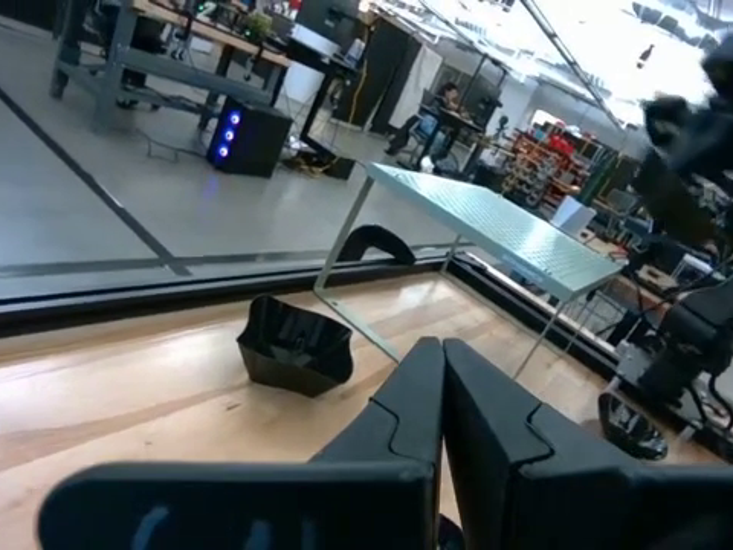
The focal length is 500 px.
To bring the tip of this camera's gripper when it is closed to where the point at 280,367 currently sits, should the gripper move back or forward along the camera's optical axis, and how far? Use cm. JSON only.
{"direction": "forward", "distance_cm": 25.1}

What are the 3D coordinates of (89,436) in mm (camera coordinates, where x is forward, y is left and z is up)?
(277, 149, -87)

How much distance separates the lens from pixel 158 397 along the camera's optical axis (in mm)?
320

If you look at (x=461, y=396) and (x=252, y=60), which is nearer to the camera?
(x=461, y=396)

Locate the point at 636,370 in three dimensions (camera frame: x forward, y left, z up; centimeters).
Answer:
(70.1, -39.9, -14.1)

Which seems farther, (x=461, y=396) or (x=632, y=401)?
(x=632, y=401)

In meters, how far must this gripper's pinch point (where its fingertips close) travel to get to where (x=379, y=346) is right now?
0.395

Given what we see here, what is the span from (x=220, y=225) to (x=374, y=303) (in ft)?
7.888

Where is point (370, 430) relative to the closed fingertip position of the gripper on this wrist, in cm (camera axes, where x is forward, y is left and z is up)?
(-4.3, 1.8, 0.0)

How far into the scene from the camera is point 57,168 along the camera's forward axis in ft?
8.464

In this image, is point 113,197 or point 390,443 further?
point 113,197

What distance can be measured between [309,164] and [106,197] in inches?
89.37

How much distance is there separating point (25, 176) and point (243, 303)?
96.84 inches

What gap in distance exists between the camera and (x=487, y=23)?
425.7 cm

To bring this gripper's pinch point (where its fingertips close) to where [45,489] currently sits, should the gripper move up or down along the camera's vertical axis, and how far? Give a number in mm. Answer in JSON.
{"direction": "down", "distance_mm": 82}

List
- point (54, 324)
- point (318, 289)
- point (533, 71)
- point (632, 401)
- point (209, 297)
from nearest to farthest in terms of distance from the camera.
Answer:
point (54, 324) < point (209, 297) < point (318, 289) < point (632, 401) < point (533, 71)

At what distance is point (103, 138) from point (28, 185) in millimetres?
1011

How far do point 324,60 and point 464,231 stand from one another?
13.126 ft

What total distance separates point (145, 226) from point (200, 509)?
103.34 inches

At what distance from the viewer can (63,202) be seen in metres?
2.319

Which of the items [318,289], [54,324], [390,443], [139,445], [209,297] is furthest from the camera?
[318,289]

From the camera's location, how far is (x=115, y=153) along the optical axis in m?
3.085

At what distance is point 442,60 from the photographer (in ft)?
14.321

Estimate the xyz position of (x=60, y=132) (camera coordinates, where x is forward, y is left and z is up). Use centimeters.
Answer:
(299.8, 177.4, 83.0)

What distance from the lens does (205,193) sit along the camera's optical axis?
313.7 centimetres

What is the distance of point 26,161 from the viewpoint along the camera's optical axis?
252.9cm

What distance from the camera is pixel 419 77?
4.458 meters
